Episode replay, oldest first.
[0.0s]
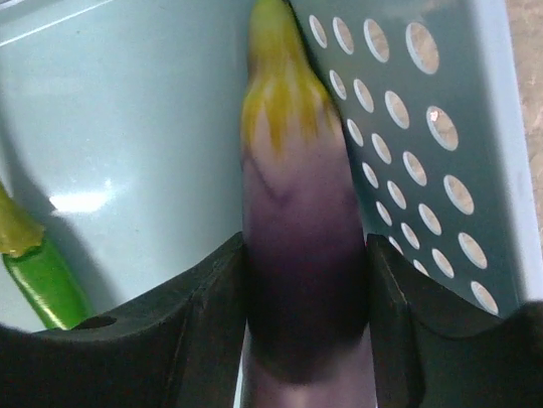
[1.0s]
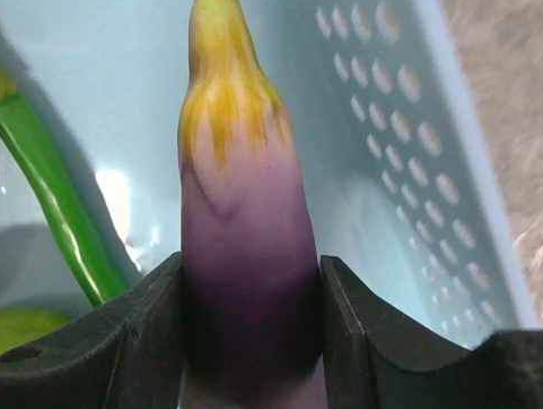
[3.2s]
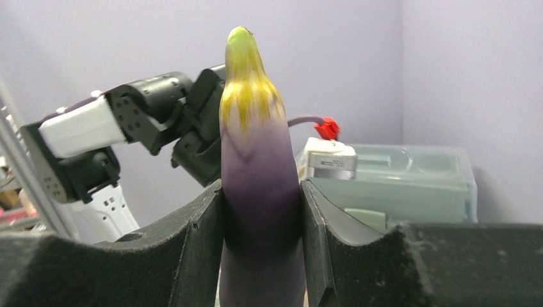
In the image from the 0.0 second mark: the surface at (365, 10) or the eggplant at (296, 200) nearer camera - the surface at (365, 10)
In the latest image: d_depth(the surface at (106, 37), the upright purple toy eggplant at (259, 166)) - 56.4 centimeters
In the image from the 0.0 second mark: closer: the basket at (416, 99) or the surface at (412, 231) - the basket at (416, 99)
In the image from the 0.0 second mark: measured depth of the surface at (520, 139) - 6.1 centimeters
